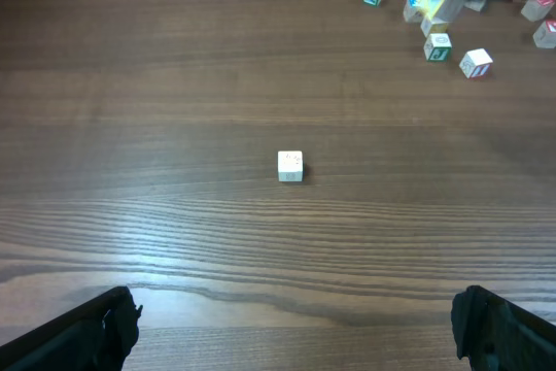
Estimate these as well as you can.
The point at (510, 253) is 0 mm above the table.
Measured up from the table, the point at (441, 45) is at 28 mm.
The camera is 393 mm above the table.
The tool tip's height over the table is 293 mm.
